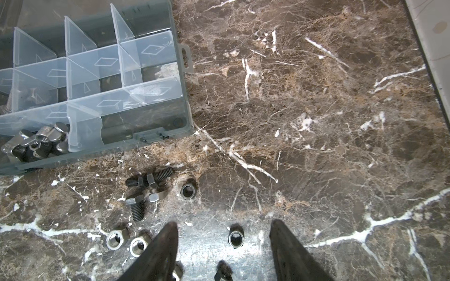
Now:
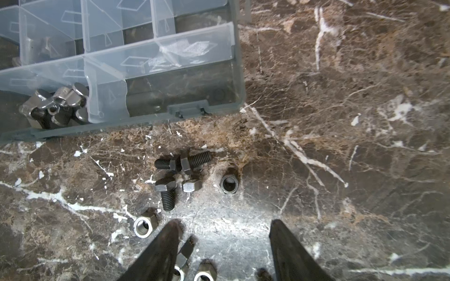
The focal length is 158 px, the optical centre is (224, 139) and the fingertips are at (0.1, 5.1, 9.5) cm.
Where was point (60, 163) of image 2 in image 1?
[37, 193]
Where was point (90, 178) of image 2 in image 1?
[66, 204]
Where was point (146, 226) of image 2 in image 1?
[117, 240]
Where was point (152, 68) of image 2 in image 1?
[123, 106]
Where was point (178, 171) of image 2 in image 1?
[145, 186]
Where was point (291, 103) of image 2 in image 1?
[231, 124]
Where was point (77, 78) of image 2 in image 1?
[59, 118]
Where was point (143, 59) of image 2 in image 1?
[115, 100]
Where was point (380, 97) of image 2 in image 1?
[291, 116]
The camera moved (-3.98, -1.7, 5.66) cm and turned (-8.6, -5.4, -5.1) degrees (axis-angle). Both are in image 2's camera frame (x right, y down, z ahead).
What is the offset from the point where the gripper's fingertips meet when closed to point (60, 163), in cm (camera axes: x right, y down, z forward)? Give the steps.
Match in image 1: (37, 193)
Lens distortion: small, but non-square pixels can throw off triangulation
Estimated depth ≈ 21.9 cm
Right of the camera ≈ -22.7 cm
Down from the camera ≈ 3.1 cm
From the fingertips = (right, down, depth) - fingertips = (-22.7, 3.1, 21.9) - (0.1, 5.1, 9.5) = (-22.8, -2.0, 12.4) cm
If I closed now, would that point be between the fingertips? no
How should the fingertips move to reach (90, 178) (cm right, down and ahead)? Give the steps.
Match in image 1: (66, 204)
Lens distortion: small, but non-square pixels can throw off triangulation
Estimated depth ≈ 21.3 cm
Right of the camera ≈ -18.1 cm
Down from the camera ≈ 4.9 cm
From the fingertips = (right, down, depth) - fingertips = (-18.1, 4.9, 21.3) - (0.1, 5.1, 9.5) = (-18.2, -0.2, 11.8) cm
If I closed now, would that point be between the fingertips? no
